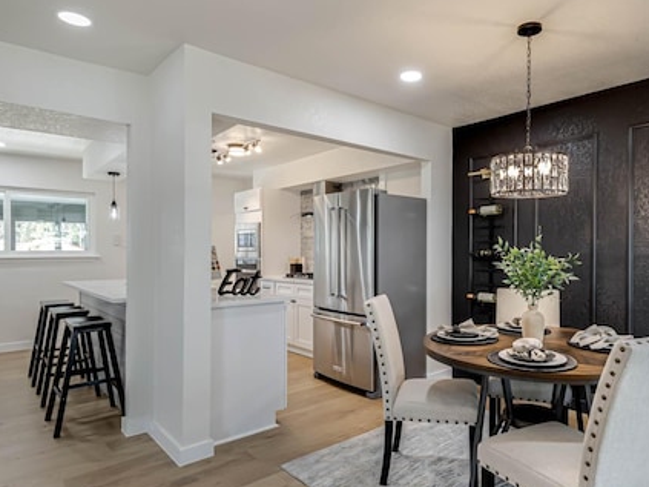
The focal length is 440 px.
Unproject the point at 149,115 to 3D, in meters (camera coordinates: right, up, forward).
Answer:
(-1.21, 0.90, 3.35)

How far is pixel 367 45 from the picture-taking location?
270 cm

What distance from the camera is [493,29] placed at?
240cm

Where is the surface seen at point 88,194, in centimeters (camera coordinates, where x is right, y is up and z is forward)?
(-318, 67, 665)

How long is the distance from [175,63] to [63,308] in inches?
114

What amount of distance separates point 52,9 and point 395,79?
2018mm

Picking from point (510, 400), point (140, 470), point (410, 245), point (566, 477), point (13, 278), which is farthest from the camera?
point (13, 278)

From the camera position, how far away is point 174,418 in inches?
115

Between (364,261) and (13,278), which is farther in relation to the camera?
(13,278)

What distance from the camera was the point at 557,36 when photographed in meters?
2.41

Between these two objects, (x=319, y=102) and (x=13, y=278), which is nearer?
(x=319, y=102)

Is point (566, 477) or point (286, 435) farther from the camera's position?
point (286, 435)

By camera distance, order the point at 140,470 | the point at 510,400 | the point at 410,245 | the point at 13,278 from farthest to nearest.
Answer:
the point at 13,278
the point at 410,245
the point at 140,470
the point at 510,400

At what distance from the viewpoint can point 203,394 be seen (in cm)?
288

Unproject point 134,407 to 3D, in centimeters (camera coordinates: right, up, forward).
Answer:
(-130, -115, 331)

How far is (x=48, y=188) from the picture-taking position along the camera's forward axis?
21.0ft

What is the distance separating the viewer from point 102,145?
16.6ft

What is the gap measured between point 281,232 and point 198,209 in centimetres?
344

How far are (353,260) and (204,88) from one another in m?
1.88

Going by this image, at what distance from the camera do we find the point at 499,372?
1.84m

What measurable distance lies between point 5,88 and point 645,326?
4.44m

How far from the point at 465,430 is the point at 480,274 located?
1.63 metres

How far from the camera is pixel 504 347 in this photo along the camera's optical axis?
225 cm
